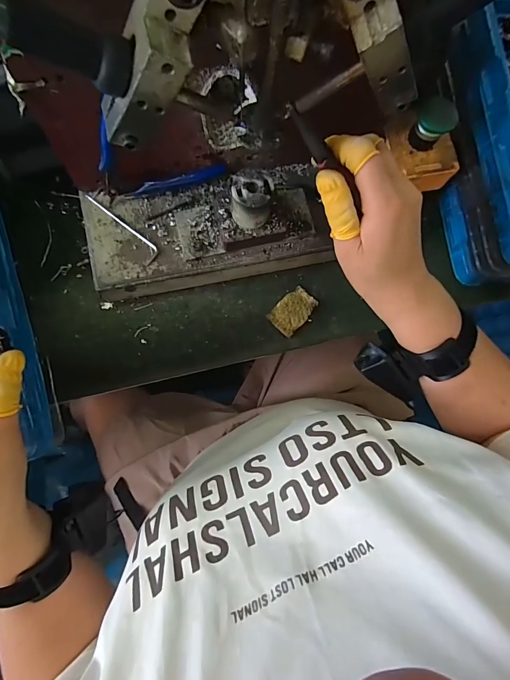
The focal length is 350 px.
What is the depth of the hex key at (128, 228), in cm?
33.6
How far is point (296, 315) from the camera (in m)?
0.384
